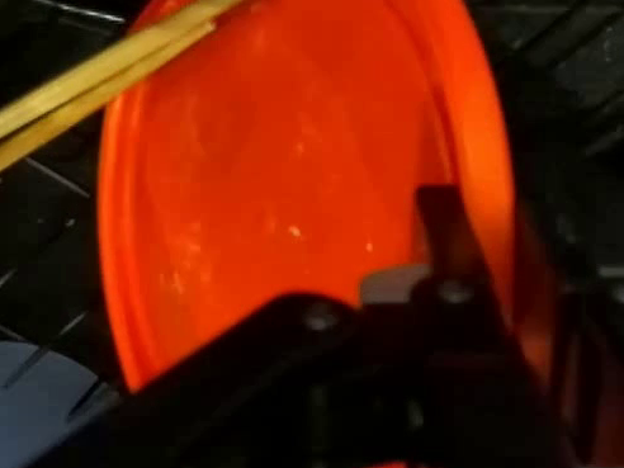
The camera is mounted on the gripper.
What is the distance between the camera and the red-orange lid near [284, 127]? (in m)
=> around 0.23 meters
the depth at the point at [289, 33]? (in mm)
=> around 220 millimeters
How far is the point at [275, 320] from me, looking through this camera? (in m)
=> around 0.12 meters
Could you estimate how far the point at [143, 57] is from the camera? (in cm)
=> around 23 centimeters
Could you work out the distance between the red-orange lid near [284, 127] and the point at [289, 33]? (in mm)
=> around 23 millimeters
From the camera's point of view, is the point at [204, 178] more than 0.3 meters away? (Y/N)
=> N
